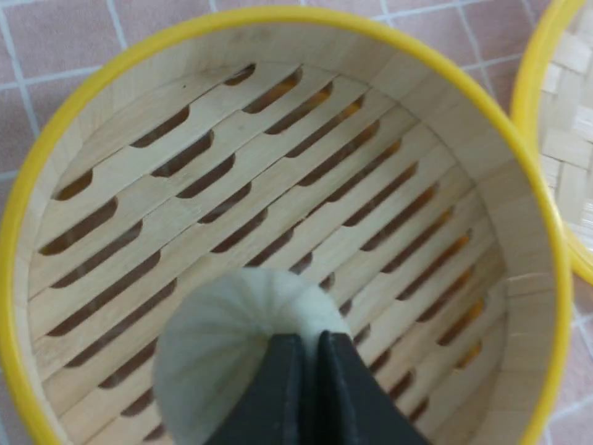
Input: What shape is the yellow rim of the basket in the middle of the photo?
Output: The yellow rim is round.
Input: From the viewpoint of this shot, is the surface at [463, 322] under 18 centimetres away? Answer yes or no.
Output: no
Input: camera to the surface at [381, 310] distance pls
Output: 24.6 centimetres
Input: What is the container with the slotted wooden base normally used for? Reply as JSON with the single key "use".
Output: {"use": "steaming food"}
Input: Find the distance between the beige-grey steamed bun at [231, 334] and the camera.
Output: 12.0 centimetres
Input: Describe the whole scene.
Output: A dark gripper is at a pale, bun-like object in a round bamboo steamer with a yellow rim and a slotted base. Part of a woven, yellow-edged piece is visible at the right. Everything rests on a pinkish surface with a pale grid pattern.
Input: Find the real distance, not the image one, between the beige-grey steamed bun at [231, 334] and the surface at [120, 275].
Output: 11.4 centimetres
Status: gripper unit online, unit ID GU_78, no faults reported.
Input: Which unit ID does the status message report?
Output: GU_78
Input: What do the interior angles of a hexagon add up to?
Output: The interior angles of a hexagon add up to 720 degrees.
